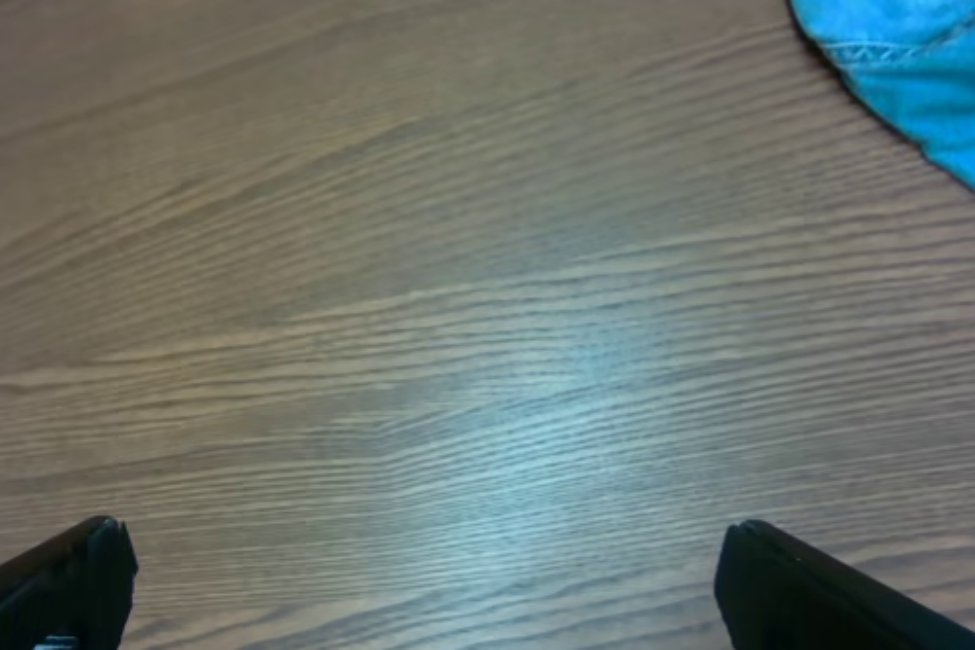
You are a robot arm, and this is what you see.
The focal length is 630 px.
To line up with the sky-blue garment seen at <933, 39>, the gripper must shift right.
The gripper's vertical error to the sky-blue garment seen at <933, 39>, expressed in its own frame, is 0.070 meters up.
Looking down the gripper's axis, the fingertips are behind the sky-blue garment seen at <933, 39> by 0.265 meters.
